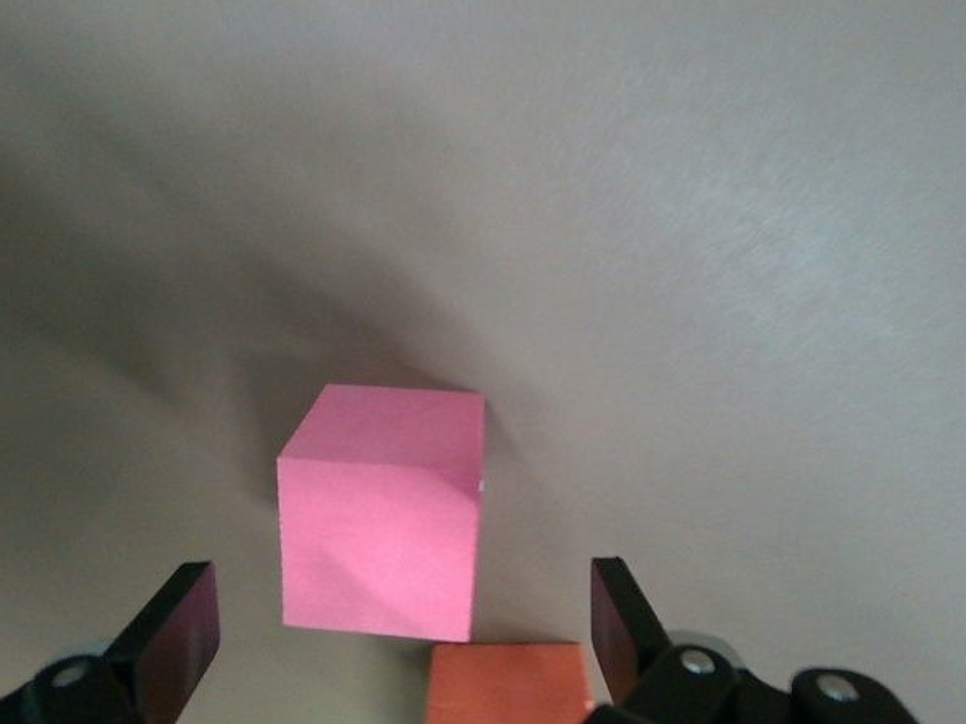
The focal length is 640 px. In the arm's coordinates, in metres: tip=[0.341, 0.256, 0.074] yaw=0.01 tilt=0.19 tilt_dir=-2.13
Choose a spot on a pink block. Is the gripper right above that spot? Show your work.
Pink block: pixel (383, 463)
Going straight down, the gripper lands at: (414, 533)
Gap right in the image ≈ -0.008 m
Gap up in the image ≈ 0.021 m
Image right, in the arm's axes = (cos(yaw), sin(yaw)) = (cos(0.01), sin(0.01)) = (1.000, 0.010)
Image up, in the arm's axes = (-sin(yaw), cos(yaw)) = (-0.010, 1.000)
Move = gap right × image right + gap up × image up = -0.008 × (1.000, 0.010) + 0.021 × (-0.010, 1.000) = (-0.008, 0.021) m
New position = tip + move = (0.341, 0.256) + (-0.008, 0.021) = (0.333, 0.277) m
Distance to move = √((-0.008)² + 0.021²) = 0.022 m
Lined up (within 0.02 m)? 0.022 ≥ 0.02, so no
